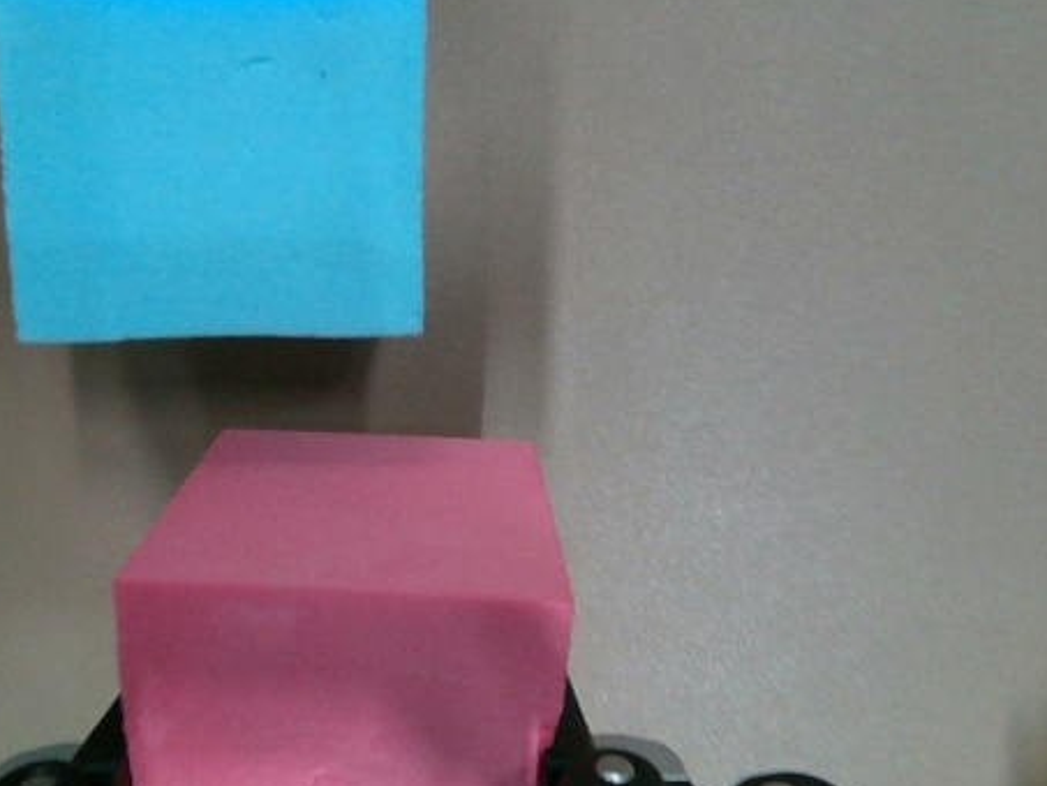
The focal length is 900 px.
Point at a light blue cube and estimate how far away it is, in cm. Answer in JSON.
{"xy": [209, 91], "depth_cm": 12.8}
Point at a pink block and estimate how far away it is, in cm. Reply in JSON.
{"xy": [347, 604], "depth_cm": 11.2}
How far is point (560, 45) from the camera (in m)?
0.182
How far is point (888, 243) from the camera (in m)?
0.186
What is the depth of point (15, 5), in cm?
12.5
